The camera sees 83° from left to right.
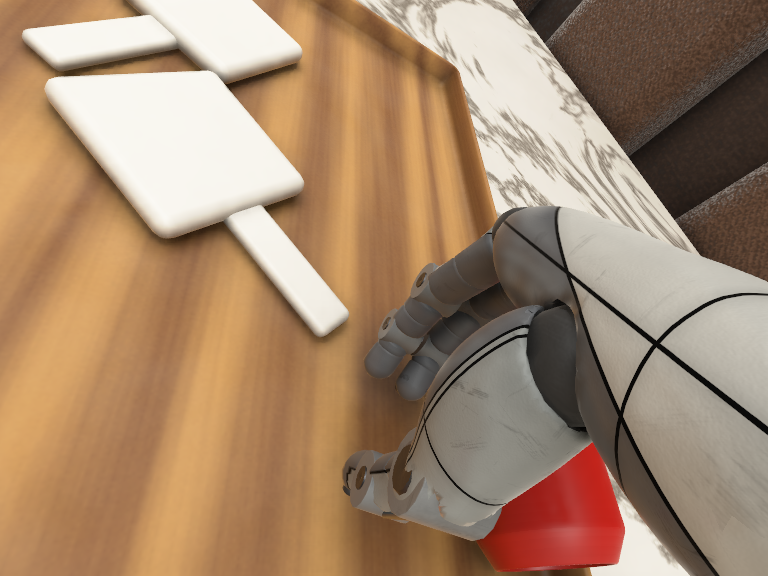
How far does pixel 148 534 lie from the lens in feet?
0.46

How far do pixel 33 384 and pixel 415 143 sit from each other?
0.31 meters

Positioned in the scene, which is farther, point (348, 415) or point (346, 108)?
point (346, 108)

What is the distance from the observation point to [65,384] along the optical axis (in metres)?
0.15

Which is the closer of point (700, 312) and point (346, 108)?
point (700, 312)

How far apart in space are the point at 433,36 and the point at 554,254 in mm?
547

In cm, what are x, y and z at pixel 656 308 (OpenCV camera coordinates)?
(4.1, 0.3, 6.6)

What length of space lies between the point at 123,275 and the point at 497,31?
75.9cm

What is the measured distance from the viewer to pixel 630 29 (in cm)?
78.2

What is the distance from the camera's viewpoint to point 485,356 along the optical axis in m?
0.09

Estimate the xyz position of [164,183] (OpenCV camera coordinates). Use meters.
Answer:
(-0.098, -0.047, 0.196)

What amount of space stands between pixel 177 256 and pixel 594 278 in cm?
17.5

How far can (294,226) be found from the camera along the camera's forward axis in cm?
24.5

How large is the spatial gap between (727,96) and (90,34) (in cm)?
96.1

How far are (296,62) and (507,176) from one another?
0.769ft

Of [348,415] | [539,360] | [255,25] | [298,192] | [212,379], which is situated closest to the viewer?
[539,360]

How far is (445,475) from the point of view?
0.10 metres

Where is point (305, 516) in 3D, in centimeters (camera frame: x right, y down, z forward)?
(-3.0, 8.8, 16.9)

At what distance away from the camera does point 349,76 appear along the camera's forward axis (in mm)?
367

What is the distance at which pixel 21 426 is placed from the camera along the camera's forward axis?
0.450ft

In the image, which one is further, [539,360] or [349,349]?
[349,349]

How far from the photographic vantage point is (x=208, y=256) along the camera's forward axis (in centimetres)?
20.5

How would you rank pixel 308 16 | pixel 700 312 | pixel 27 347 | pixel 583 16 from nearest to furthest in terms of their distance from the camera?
pixel 700 312, pixel 27 347, pixel 308 16, pixel 583 16
